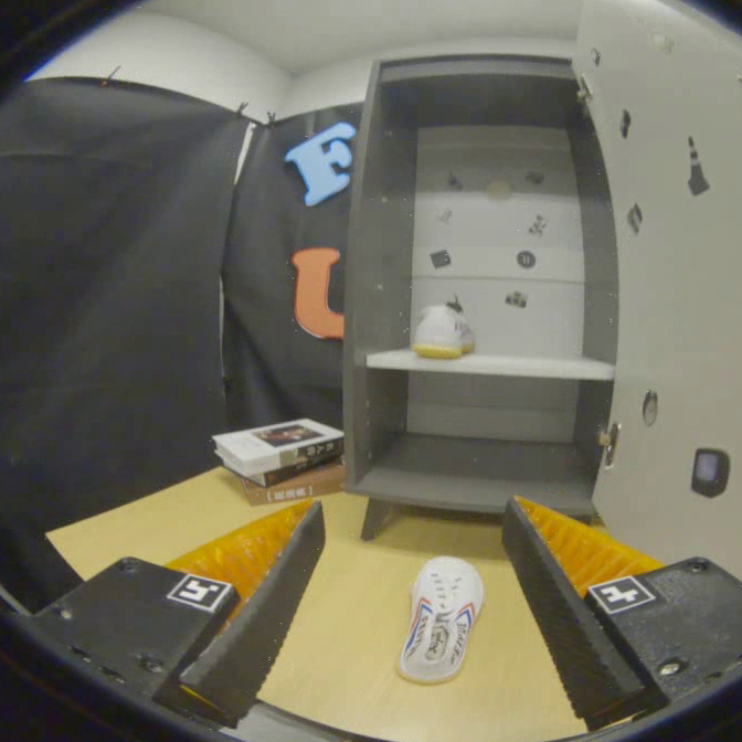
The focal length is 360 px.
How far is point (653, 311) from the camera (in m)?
0.296
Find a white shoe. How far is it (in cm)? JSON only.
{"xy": [441, 331], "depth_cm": 45.5}
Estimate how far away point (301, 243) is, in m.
0.991
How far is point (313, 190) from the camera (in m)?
0.982
